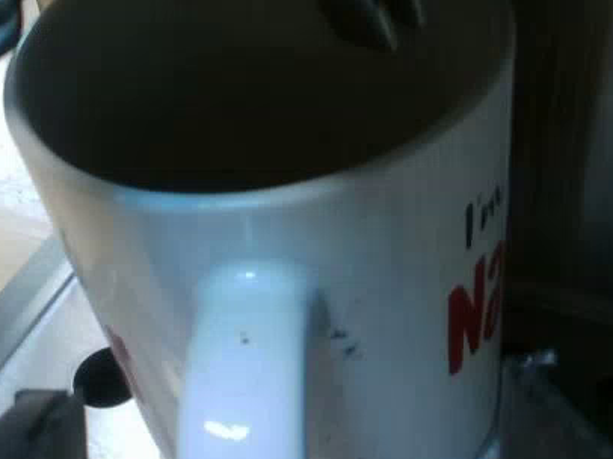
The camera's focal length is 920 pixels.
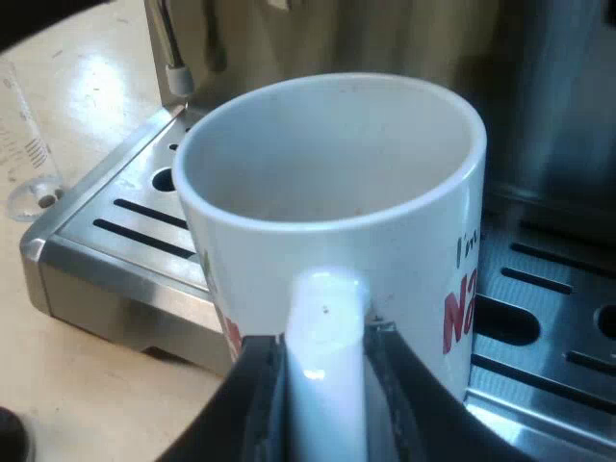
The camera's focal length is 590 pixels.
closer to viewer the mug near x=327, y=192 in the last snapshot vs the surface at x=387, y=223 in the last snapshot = The surface at x=387, y=223 in the last snapshot.
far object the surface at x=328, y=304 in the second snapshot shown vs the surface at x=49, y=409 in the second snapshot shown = The surface at x=49, y=409 in the second snapshot shown.
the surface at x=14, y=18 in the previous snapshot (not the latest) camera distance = 0.094 m.
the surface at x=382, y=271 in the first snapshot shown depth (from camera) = 0.132 m.
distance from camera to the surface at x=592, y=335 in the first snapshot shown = 0.212 m.
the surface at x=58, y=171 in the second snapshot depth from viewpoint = 0.372 m.
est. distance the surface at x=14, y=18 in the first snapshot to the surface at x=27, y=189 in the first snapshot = 0.275 m.
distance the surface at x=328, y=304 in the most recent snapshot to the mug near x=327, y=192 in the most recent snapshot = 0.096 m.
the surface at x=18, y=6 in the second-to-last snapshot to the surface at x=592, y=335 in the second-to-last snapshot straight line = 0.158 m.
